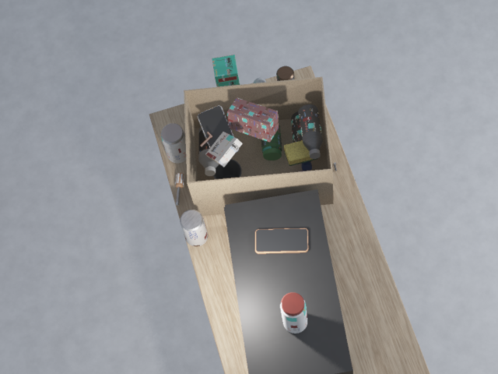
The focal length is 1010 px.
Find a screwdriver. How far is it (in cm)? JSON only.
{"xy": [179, 185], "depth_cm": 299.0}
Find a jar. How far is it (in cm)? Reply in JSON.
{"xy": [293, 312], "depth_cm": 247.7}
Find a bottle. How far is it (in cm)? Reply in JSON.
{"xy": [310, 129], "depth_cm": 284.7}
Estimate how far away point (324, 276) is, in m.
2.670
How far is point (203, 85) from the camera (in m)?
4.267
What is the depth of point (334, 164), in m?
2.992
